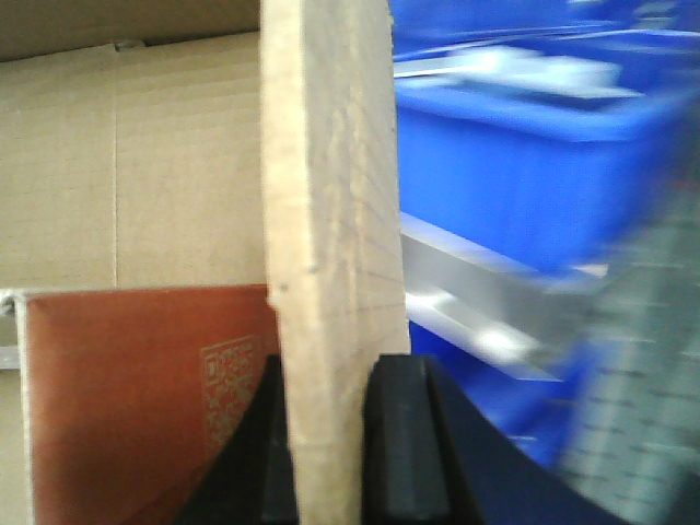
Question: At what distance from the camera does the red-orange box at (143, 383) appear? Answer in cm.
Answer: About 13.5 cm.

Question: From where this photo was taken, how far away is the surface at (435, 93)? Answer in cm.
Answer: Approximately 49.2 cm.

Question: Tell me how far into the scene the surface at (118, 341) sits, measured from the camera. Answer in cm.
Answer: I'd estimate 12.6 cm.

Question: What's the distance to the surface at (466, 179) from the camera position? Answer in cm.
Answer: Maybe 50.5 cm.

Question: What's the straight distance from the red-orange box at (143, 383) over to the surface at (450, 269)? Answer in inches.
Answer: Approximately 17.0 in.

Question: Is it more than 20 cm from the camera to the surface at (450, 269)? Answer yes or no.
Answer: yes

